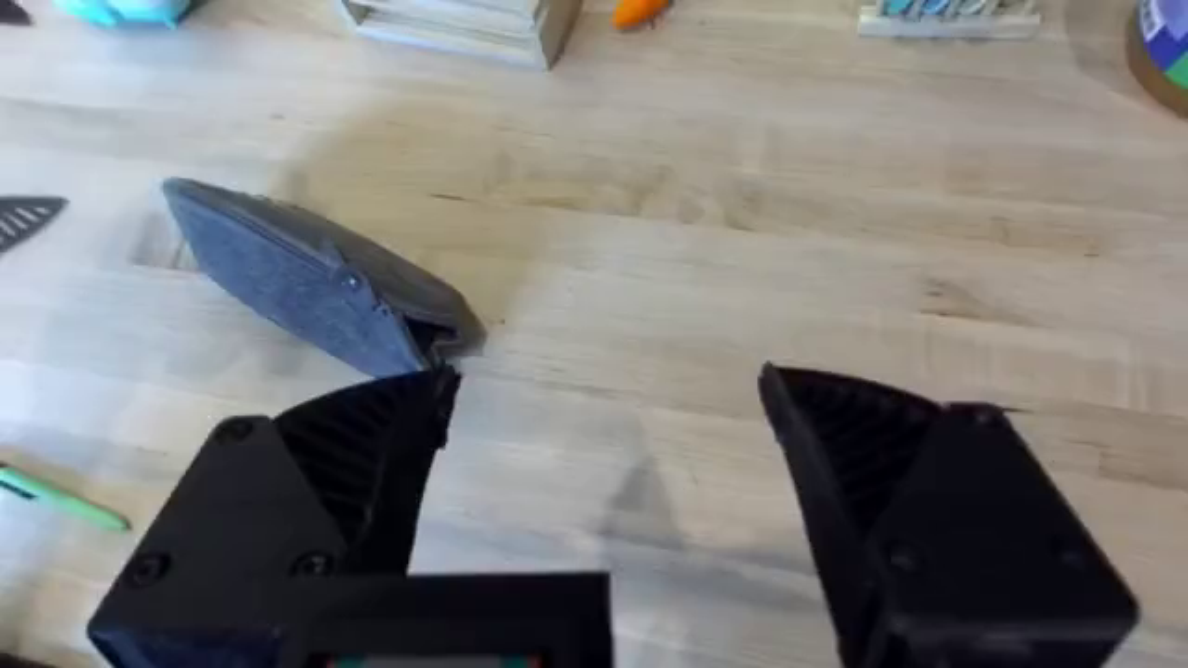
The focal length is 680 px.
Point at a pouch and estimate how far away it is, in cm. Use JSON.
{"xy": [305, 279], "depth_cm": 43.9}
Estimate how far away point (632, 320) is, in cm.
48.3
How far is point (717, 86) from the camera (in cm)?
53.1
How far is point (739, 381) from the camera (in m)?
0.46
